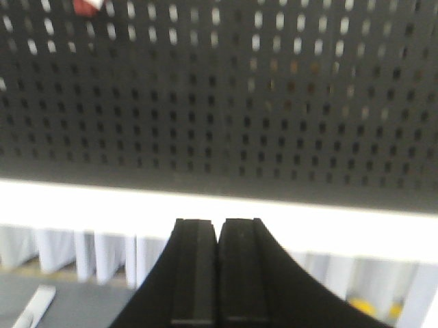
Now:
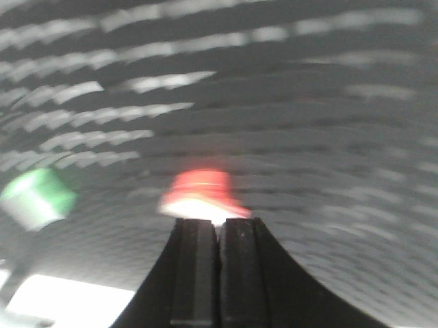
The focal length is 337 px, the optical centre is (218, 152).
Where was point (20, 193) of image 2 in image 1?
out of view
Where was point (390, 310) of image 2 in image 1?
[228, 167]
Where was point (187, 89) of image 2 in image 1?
out of view
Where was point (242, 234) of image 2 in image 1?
on the gripper
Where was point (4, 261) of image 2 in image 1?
out of view
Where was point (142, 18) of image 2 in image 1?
out of view
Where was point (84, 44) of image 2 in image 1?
out of view
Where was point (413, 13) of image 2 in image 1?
out of view
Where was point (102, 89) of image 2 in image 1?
out of view
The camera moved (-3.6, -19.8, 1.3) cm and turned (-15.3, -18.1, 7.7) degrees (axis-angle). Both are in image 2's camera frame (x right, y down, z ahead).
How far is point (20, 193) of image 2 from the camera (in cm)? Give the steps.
Same point in image 1: out of view, so can't triangulate
Depth by eye ≈ 23.1 cm
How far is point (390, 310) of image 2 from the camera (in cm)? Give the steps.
Same point in image 1: (228, 167)
Lens distortion: small
Corrected for the turn = (228, 167) rotated by (15.3, 18.1, -7.7) degrees = (337, 64)
Disparity in y = 64 − 310 = -246 px
Pixels from centre = 64 − 152 = -88 px
Depth = (focal length × move down − pixels from centre × move ahead) ÷ disparity = (337 × (-19.8) − (-88) × 1.3) ÷ (-246) = (-6672.6 − (-114.4)) ÷ (-246) = -6558.2 ÷ (-246) = 26.7 cm
